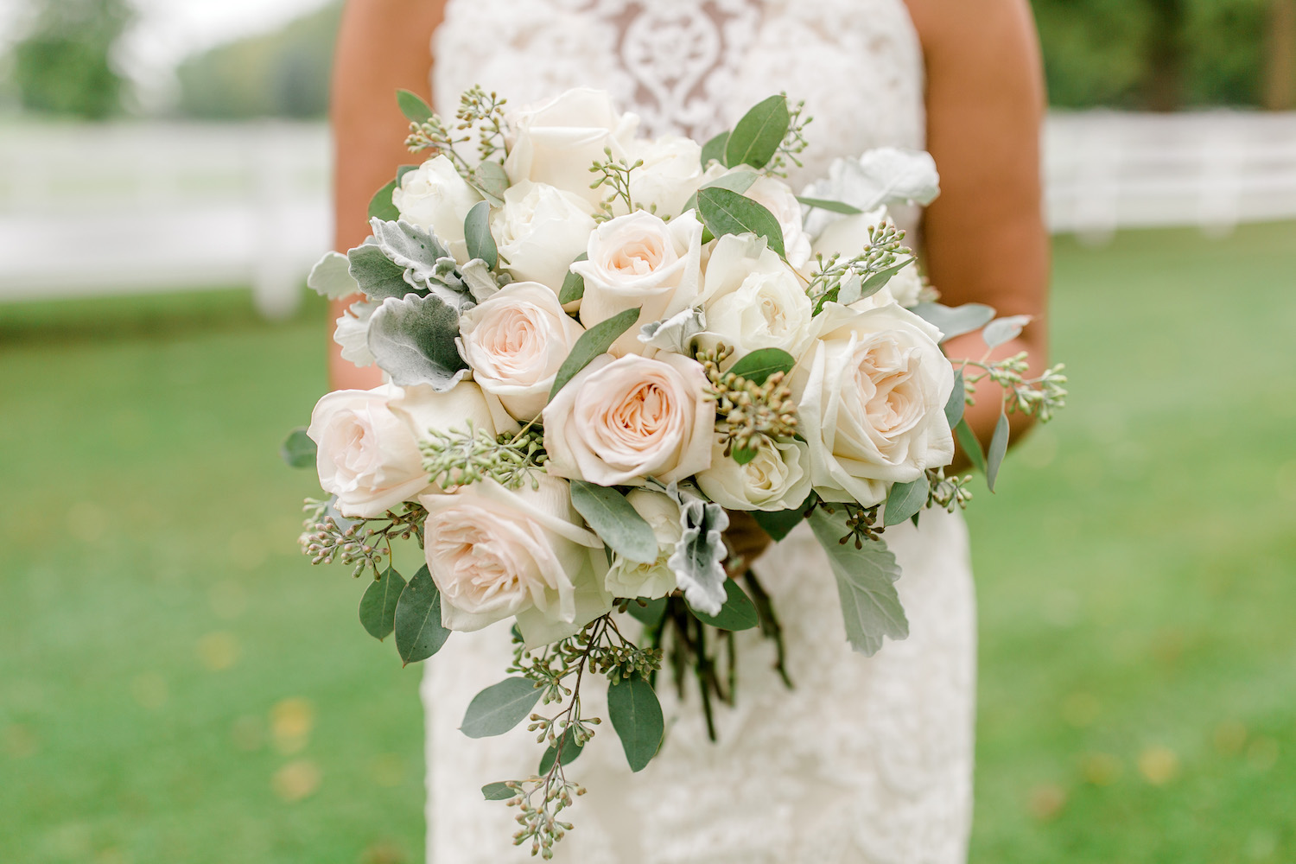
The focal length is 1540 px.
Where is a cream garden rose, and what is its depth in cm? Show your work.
Pixel: (873, 402)
Endpoints: (867, 505), (875, 308)
Span in pixels = √((875 - 867)² + (505 - 308)²) = 197 px
True span ≈ 9.7 cm
Depth = focal length × true span / span in pixels = 1540 × 9.7 / 197 = 75.8 cm
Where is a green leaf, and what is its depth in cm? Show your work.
Pixel: (862, 584)
Endpoints: (821, 508), (881, 645)
Span in pixels = √((881 - 821)² + (645 - 508)²) = 150 px
True span ≈ 8.0 cm
Depth = focal length × true span / span in pixels = 1540 × 8.0 / 150 = 82.1 cm
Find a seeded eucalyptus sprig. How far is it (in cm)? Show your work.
Pixel: (748, 404)
Endpoints: (699, 354), (790, 436)
Span in pixels = √((790 - 699)² + (436 - 354)²) = 122 px
True span ≈ 5.9 cm
Depth = focal length × true span / span in pixels = 1540 × 5.9 / 122 = 74.5 cm
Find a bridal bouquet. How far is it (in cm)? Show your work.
Pixel: (629, 406)
Endpoints: (318, 561), (933, 192)
Span in pixels = √((933 - 318)² + (561 - 192)²) = 717 px
True span ≈ 35.9 cm
Depth = focal length × true span / span in pixels = 1540 × 35.9 / 717 = 77.1 cm
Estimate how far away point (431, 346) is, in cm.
77.4
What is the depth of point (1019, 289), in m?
1.085
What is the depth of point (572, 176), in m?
0.833
